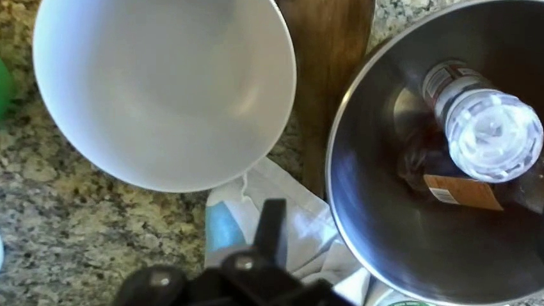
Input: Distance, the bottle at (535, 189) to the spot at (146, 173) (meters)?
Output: About 0.270 m apart.
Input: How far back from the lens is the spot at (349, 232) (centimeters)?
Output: Roughly 31.5 cm from the viewpoint.
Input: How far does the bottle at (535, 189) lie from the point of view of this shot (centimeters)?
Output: The bottle at (535, 189) sits about 28.7 cm away.
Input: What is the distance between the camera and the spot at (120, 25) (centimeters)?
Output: That's 36.8 cm.
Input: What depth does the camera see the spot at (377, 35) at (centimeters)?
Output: Estimated at 36.0 cm.
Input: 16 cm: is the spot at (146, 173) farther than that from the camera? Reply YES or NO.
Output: YES
